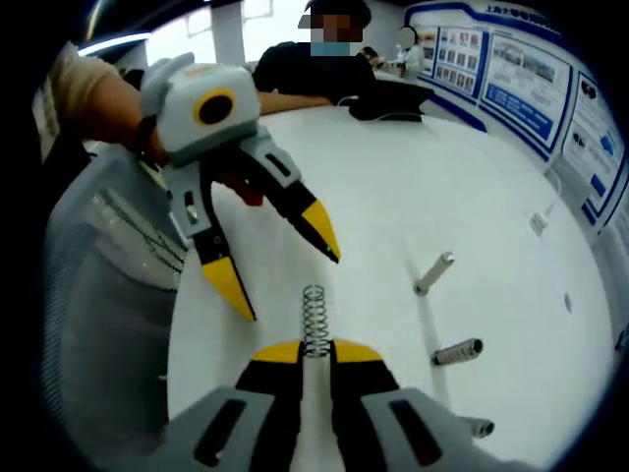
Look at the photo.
- measured depth of the spot at pixel (x=142, y=209): 17.6 cm
- closer to camera (the spot at pixel (x=174, y=179) vs the spot at pixel (x=360, y=192)): the spot at pixel (x=174, y=179)
- range to the spot at pixel (x=254, y=127): 13.5 cm
